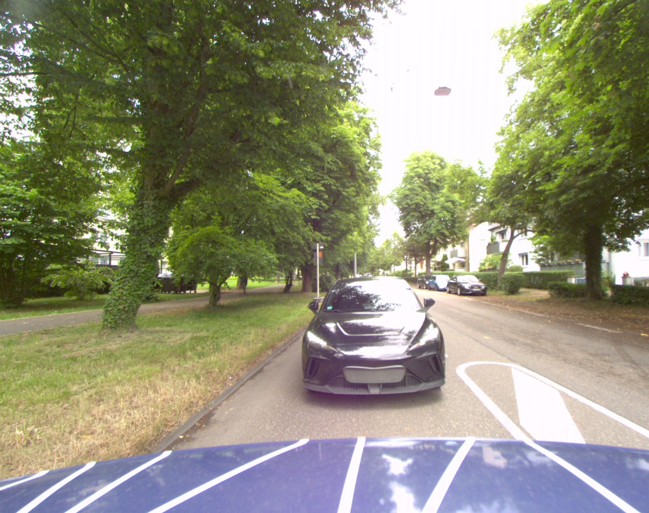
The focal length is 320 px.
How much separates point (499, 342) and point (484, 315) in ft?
16.0

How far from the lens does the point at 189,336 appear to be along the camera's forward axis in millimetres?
7918

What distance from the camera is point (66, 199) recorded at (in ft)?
28.7

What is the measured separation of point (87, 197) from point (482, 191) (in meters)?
15.0

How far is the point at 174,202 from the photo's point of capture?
7110mm

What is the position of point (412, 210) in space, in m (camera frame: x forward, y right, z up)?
(37.09, 10.47, 5.25)

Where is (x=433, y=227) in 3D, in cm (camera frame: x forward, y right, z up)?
(3566, 1256, 327)

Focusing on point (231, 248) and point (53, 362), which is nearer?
point (53, 362)

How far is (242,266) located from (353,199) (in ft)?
29.8

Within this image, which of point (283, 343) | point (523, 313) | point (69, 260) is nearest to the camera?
point (283, 343)

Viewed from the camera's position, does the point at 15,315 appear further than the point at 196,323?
Yes

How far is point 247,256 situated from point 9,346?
6102mm

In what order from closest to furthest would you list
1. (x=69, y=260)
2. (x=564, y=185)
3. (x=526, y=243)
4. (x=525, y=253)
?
(x=564, y=185)
(x=69, y=260)
(x=526, y=243)
(x=525, y=253)

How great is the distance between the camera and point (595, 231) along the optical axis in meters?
12.1

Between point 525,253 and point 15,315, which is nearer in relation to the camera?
point 15,315

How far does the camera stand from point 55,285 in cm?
1824

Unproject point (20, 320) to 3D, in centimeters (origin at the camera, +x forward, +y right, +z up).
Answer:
(1091, -907, -199)

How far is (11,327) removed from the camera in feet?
32.2

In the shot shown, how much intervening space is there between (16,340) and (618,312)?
17.3 m

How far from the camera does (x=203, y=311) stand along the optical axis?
1361cm

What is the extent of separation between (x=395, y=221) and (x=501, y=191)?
88.3 feet

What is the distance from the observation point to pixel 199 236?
10429 mm

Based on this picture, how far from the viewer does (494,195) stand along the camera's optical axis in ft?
42.9
